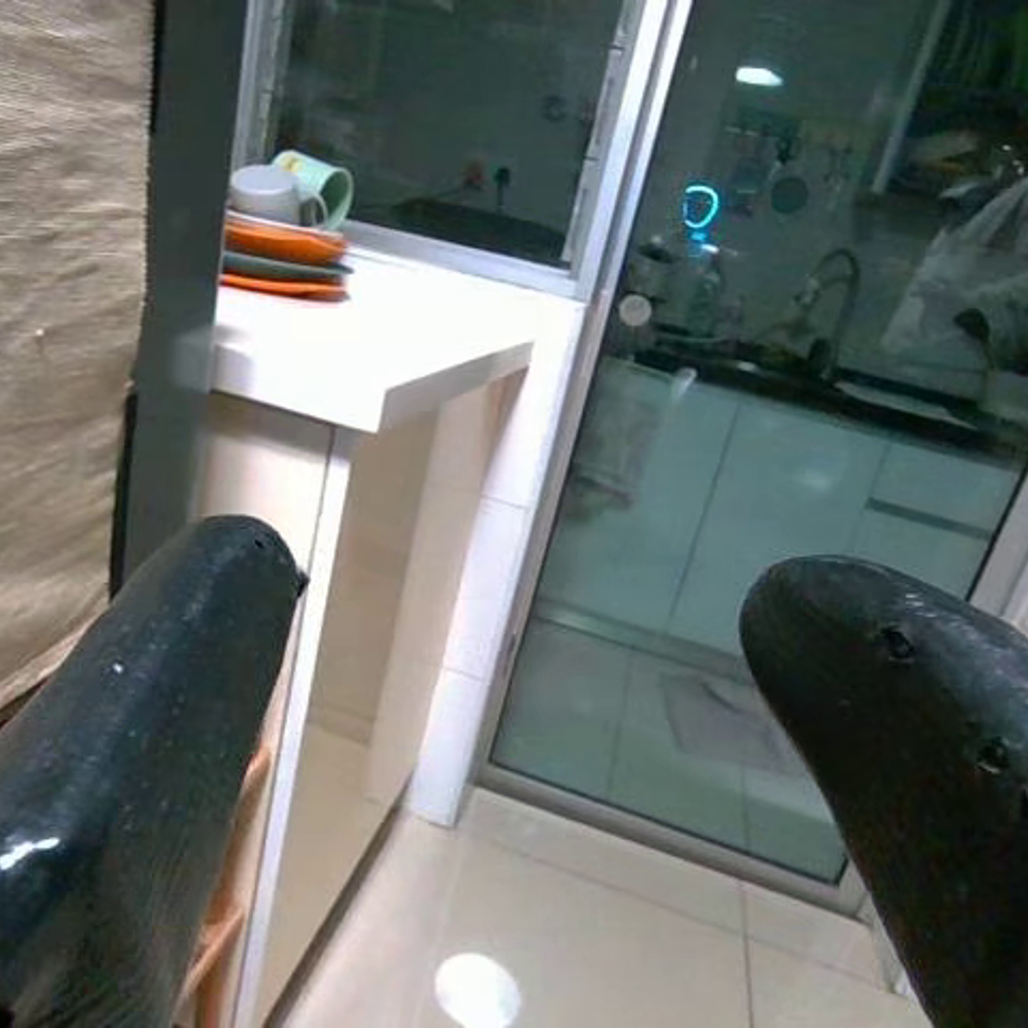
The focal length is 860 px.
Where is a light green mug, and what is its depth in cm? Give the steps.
Position in the image: (324, 183)
Edge pixels: (299, 152), (346, 215)
Span in the image = sqrt((346 - 299)^2 + (215 - 152)^2) = 79 px
Physical span: about 8.4 cm
Distance from the camera = focal length * physical span / span in the image = 860 * 8.4 / 79 = 91.4 cm
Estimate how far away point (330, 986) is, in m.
0.964
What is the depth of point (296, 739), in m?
0.715
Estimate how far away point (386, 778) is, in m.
1.029
